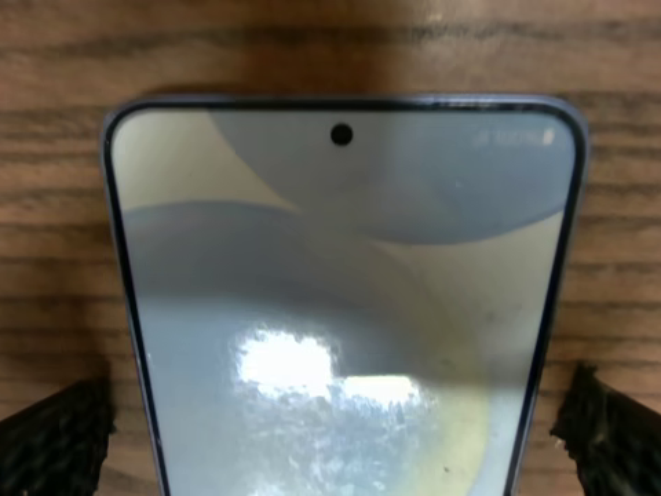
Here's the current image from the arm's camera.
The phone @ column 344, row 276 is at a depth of 8.5 cm.
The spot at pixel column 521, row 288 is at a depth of 8.7 cm.
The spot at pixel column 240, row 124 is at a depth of 7.5 cm.
